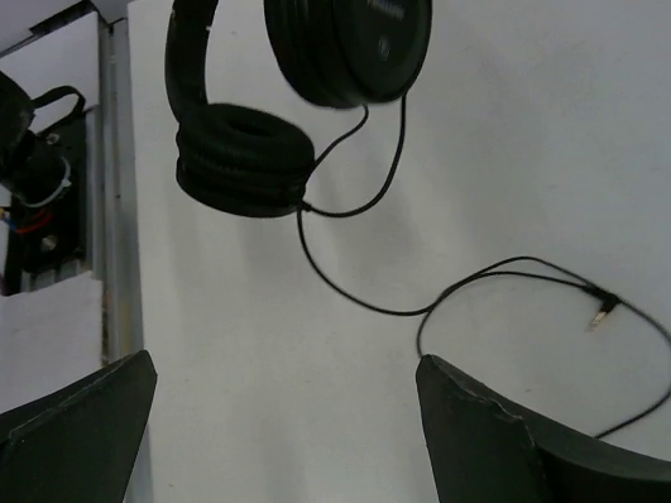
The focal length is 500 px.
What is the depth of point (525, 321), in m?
0.33
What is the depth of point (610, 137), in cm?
36.5
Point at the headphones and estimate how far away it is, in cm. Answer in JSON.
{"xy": [346, 53], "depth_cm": 17.6}
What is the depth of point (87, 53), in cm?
63.4
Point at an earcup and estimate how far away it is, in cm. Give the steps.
Pixel: (245, 163)
Endpoints: (177, 142), (306, 179)
Apparent span = √((306 - 177)² + (179 - 142)²) = 134 px
True span ≈ 6.3 cm
Distance = focal length · true span / apparent span = 500 · 6.3 / 134 = 23.5 cm
